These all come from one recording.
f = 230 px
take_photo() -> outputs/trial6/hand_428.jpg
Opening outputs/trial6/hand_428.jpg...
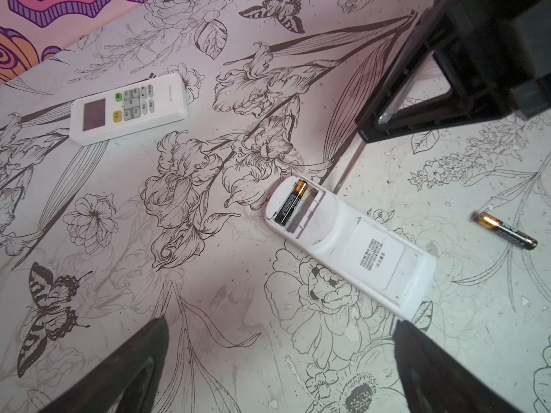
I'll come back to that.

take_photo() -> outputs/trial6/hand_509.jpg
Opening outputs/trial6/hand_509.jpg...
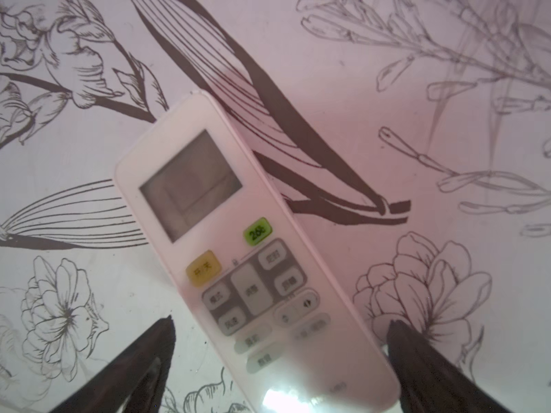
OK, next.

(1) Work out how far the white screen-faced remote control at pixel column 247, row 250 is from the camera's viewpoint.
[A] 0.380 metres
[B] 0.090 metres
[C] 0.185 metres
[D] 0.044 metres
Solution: B
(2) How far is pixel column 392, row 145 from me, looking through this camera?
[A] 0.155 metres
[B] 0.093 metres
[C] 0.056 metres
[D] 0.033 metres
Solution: B
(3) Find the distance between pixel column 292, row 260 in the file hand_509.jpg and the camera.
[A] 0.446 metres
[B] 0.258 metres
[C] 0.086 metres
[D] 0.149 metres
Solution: C
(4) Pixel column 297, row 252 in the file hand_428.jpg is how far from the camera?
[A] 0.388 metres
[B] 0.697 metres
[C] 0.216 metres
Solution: C
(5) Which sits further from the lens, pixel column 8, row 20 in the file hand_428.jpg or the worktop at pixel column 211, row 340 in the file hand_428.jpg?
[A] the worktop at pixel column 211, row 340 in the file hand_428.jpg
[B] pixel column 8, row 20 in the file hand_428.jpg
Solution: B
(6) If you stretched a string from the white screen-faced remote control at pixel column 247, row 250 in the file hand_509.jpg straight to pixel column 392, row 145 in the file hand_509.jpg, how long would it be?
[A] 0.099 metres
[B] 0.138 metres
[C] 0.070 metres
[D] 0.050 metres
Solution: C
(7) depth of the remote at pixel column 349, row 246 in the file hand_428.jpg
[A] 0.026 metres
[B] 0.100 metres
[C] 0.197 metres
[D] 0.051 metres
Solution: C
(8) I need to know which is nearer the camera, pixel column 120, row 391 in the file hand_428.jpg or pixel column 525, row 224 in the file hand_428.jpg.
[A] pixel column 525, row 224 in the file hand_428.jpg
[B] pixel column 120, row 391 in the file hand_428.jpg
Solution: B
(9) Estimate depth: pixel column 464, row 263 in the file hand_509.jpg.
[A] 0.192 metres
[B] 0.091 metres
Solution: B
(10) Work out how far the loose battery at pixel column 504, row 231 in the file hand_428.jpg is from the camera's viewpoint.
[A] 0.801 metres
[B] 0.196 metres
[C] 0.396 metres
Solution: B
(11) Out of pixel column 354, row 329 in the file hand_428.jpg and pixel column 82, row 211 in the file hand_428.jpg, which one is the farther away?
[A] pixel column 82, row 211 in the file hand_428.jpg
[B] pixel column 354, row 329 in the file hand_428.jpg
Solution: A
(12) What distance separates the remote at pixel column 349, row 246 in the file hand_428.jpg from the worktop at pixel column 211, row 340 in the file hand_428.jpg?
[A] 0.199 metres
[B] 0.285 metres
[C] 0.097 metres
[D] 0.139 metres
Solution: D
